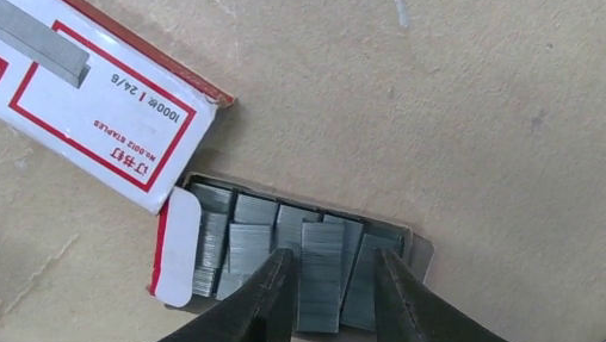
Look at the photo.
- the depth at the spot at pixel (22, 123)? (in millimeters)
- Its depth is about 144 mm.
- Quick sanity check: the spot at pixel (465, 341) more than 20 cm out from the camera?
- no
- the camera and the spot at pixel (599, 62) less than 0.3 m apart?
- yes
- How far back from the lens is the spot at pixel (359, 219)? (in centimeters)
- That's 15.4 cm.
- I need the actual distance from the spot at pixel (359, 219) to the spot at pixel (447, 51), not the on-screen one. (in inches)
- Around 2.2 in.
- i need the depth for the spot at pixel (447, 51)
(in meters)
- 0.154 m from the camera.
